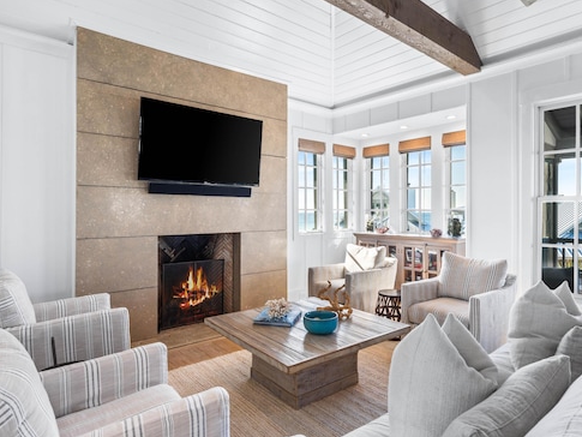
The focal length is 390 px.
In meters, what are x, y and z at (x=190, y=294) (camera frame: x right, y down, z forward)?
(-1.04, 0.80, 4.14)

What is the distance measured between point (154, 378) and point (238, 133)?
2682 mm

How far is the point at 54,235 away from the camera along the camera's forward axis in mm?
3414

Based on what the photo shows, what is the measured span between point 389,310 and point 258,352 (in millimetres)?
2300

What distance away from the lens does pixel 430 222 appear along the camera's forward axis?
5155 mm

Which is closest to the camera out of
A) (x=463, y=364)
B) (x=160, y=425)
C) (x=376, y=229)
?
(x=463, y=364)

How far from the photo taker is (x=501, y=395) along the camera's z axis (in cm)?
101

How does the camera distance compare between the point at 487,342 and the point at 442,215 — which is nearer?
the point at 487,342

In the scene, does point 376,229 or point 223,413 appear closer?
point 223,413

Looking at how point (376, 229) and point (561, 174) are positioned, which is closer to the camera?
point (561, 174)

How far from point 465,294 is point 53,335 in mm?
3132

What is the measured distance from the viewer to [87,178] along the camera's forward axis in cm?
334

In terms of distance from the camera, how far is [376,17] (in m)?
2.75

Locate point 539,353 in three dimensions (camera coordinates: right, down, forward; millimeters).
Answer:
(1020, 554, 1539)

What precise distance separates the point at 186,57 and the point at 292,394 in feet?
10.3

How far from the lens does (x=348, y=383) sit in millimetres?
2723

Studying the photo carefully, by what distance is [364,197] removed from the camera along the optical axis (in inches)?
236

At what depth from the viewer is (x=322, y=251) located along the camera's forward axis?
18.4 ft

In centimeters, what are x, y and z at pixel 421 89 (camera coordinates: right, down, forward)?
(150, -148, 436)

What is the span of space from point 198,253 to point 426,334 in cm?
343

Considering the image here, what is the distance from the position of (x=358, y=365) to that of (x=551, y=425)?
2435mm

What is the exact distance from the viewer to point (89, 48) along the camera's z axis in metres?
3.30

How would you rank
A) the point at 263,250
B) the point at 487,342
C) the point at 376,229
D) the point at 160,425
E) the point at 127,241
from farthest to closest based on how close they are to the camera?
the point at 376,229, the point at 263,250, the point at 127,241, the point at 487,342, the point at 160,425
